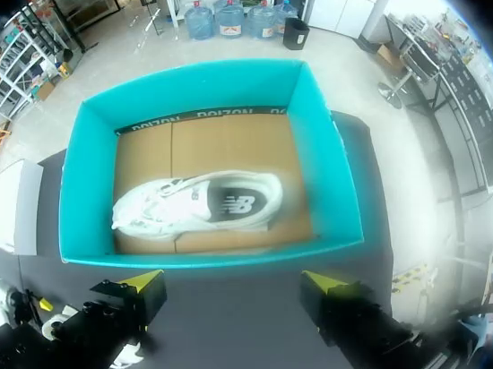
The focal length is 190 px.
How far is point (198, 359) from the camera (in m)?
0.30
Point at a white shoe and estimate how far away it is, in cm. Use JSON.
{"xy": [162, 210], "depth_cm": 24.8}
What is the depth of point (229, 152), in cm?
35.4
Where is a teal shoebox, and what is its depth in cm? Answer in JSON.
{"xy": [164, 96], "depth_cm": 28.2}
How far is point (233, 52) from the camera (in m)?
1.35
